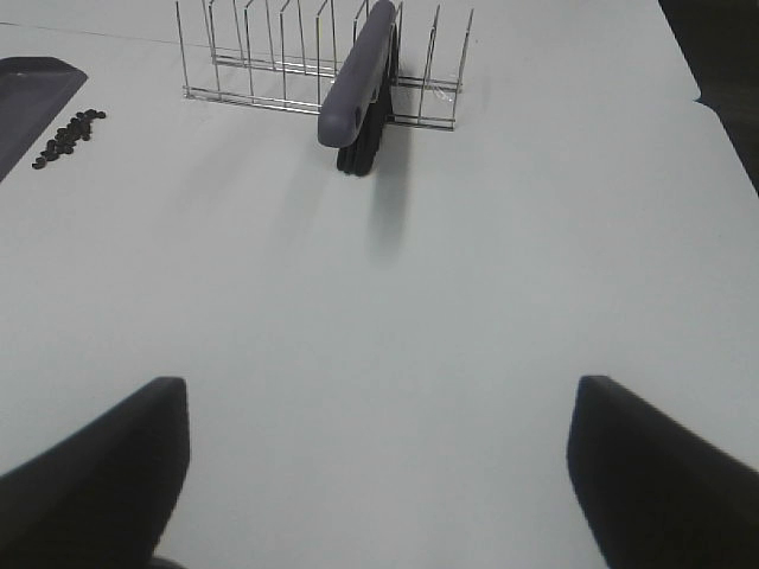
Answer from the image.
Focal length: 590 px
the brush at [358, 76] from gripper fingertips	37.7 cm
